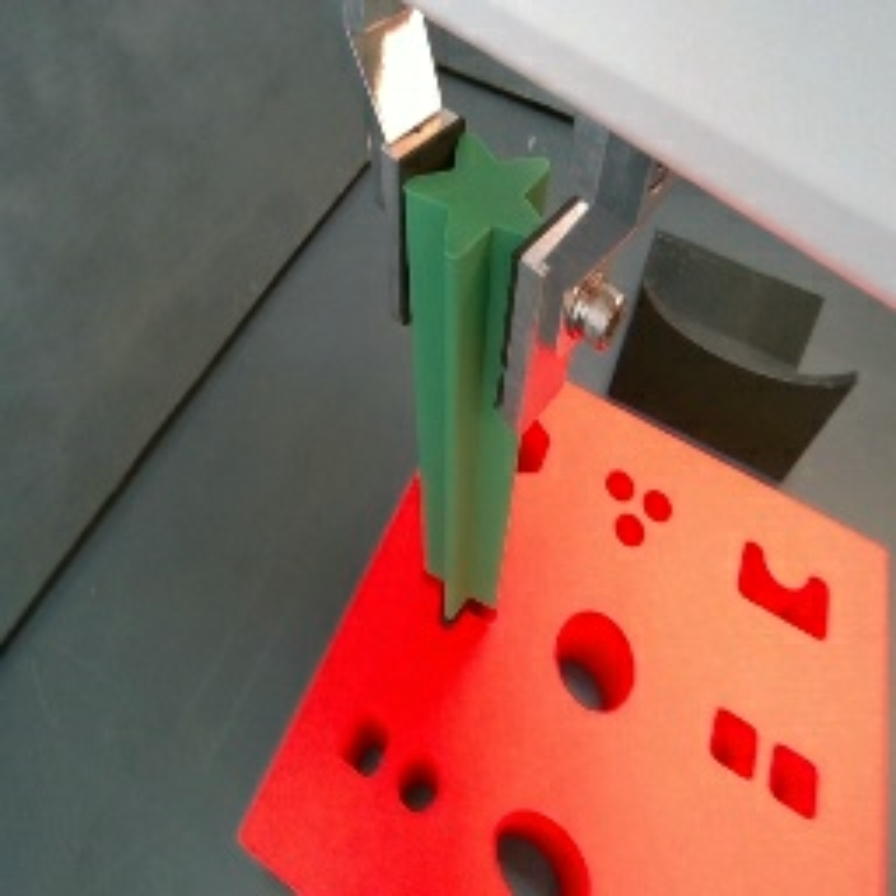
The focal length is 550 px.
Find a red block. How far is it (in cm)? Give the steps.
Pixel: (729, 631)
Opposite edges: (337, 640), (883, 640)
Size in pixels = 883 - 337 = 546 px
Physical size ~ 25.1 cm
Distance = focal length * physical size / size in pixels = 550 * 25.1 / 546 = 25.3 cm
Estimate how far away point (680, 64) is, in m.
0.07
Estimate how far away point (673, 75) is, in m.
0.07
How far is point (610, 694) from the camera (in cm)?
26.6
